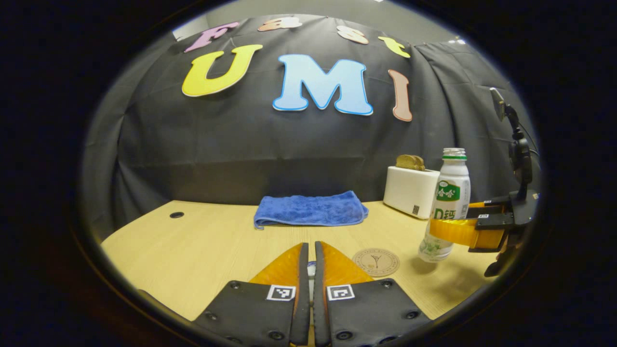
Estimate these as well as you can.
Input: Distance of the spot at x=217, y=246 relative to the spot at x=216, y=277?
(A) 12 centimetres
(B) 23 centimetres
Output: (A)
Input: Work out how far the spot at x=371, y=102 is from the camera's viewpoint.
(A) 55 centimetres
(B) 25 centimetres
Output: (A)
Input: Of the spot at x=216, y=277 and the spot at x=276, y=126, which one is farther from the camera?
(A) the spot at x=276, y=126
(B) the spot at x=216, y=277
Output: (A)
